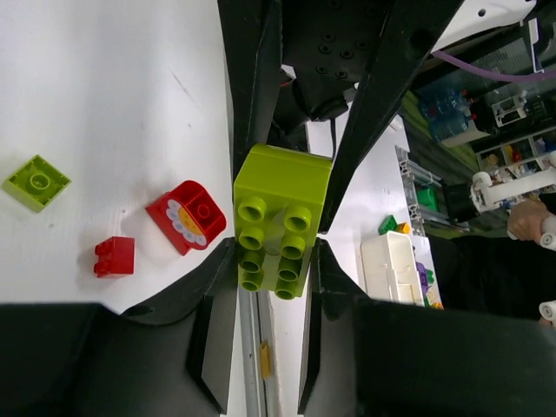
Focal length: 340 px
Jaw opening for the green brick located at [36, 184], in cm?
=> 3.5 cm.
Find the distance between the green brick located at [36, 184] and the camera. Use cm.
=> 26.4 cm.
